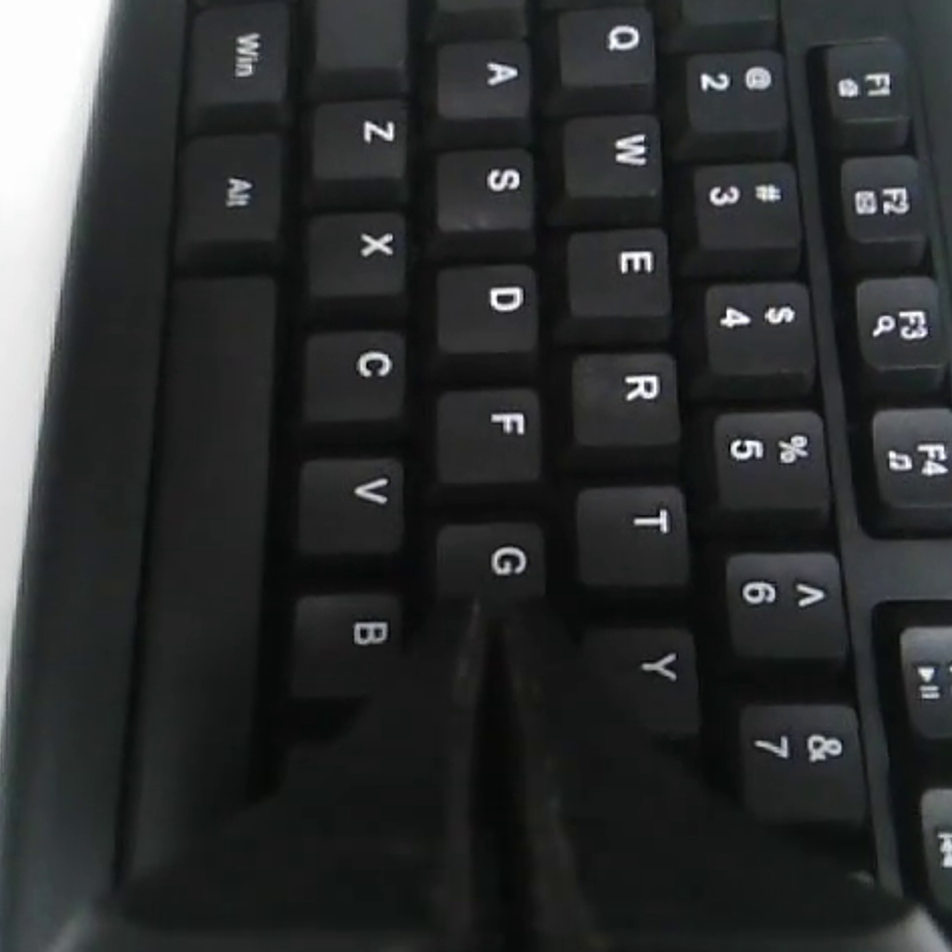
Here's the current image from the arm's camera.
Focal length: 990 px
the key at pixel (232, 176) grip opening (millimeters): 16
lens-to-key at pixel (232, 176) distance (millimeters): 151
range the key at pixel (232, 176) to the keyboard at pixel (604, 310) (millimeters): 61
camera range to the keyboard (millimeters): 140
